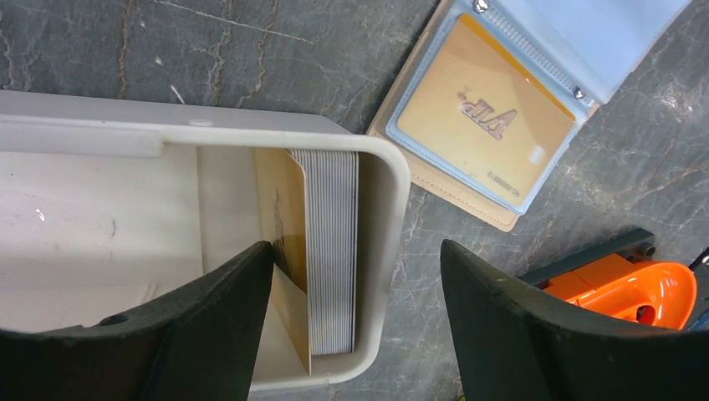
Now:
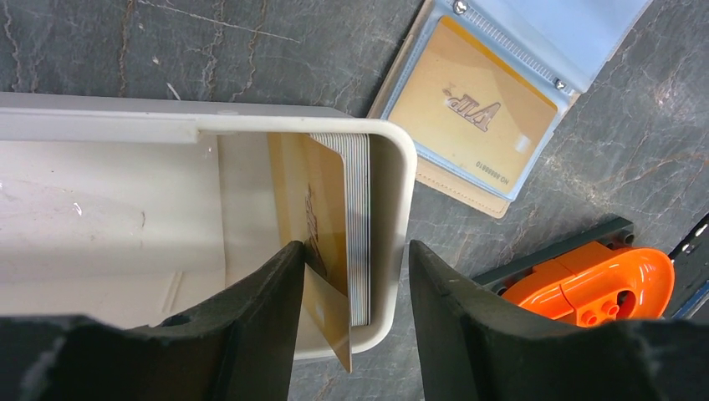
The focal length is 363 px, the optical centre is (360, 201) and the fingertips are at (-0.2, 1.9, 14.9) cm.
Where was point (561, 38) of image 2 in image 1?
[586, 42]
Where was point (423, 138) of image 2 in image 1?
[434, 144]
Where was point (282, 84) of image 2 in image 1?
[292, 88]
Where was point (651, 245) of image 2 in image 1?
[671, 257]
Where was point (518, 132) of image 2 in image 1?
[533, 142]
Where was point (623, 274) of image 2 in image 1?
[642, 288]
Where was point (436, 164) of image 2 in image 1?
[446, 173]
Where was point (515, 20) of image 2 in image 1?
[538, 22]
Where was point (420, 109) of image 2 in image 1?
[433, 114]
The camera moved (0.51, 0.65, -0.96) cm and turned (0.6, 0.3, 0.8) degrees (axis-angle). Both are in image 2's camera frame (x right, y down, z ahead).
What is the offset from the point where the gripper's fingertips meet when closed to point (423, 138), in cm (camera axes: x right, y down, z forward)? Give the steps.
Match in image 1: (434, 144)
Lens distortion: small
With the camera's turn undone = (434, 144) rotated by (-0.6, -0.3, -0.8) degrees = (431, 147)
Parallax in y = 147 - 138 = 9 px, too small to triangulate
Depth ≈ 17.2 cm
Right of the camera = (x - centre x) × depth / focal length = (423 - 360) × 17.2 / 363 = 3.0 cm
Down from the camera = (y - centre y) × depth / focal length = (138 - 201) × 17.2 / 363 = -3.0 cm
Offset = (right, down, depth) - fingertips = (3.0, -3.0, 17.2) - (-0.2, 1.9, 14.9) = (3.2, -4.9, 2.3) cm
Would the fingertips close on that exact spot? no
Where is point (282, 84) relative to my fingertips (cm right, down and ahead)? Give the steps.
Match in image 1: (292, 88)
Lens distortion: small
With the camera's turn undone = (292, 88) rotated by (-0.6, -0.3, -0.8) degrees = (289, 93)
Parallax in y = 93 - 84 = 9 px, too small to triangulate
Depth ≈ 16.0 cm
Right of the camera = (x - centre x) × depth / focal length = (282 - 360) × 16.0 / 363 = -3.4 cm
Down from the camera = (y - centre y) × depth / focal length = (84 - 201) × 16.0 / 363 = -5.2 cm
Offset = (right, down, depth) - fingertips = (-3.4, -5.2, 16.0) - (-0.2, 1.9, 14.9) = (-3.2, -7.1, 1.1) cm
Would the fingertips close on that exact spot? no
